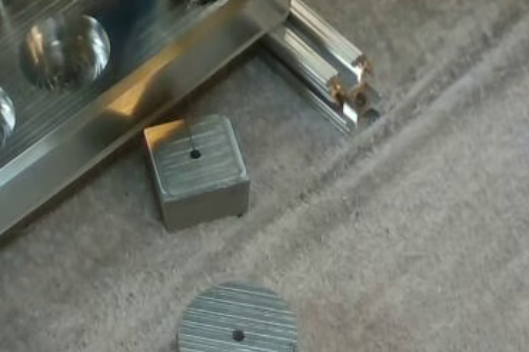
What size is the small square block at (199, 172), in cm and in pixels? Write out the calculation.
Actual span ≈ 4.4 cm
Endpoints: (188, 124), (210, 219)
Span in pixels = √((210 - 188)² + (219 - 124)²) = 98 px
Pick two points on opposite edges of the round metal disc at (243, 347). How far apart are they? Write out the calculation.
Actual span ≈ 4.8 cm
Endpoints: (179, 347), (296, 347)
Span in pixels = 296 - 179 = 117 px
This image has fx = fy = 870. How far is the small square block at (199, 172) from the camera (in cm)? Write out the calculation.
Depth = focal length · actual span / span in pixels = 870 · 4.4 / 98 = 39.1 cm
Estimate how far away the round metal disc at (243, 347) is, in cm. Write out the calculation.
Depth = focal length · actual span / span in pixels = 870 · 4.8 / 117 = 35.7 cm
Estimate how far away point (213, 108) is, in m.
0.433
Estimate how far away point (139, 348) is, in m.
0.389
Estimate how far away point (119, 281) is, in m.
0.403
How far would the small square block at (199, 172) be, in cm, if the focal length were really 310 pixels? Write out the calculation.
Depth = focal length · actual span / span in pixels = 310 · 4.4 / 98 = 13.9 cm
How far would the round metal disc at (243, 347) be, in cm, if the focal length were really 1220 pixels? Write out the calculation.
Depth = focal length · actual span / span in pixels = 1220 · 4.8 / 117 = 50.1 cm
